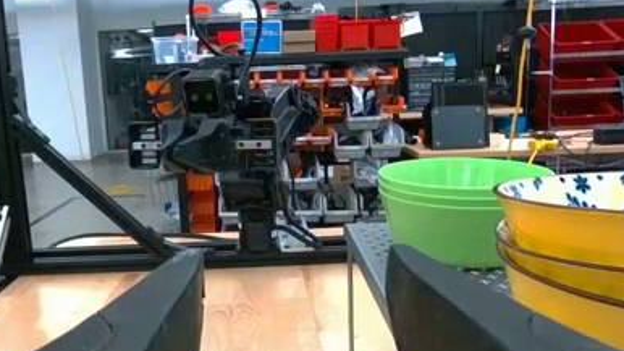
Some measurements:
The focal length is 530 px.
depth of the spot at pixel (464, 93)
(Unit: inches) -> 101.6in.
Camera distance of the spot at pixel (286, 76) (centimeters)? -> 251.1cm.
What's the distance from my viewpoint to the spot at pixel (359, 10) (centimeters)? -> 542.4cm.
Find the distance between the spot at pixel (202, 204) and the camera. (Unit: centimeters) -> 297.0cm.
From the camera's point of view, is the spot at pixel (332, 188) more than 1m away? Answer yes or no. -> Yes.
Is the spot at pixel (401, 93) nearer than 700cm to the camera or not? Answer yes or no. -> Yes.
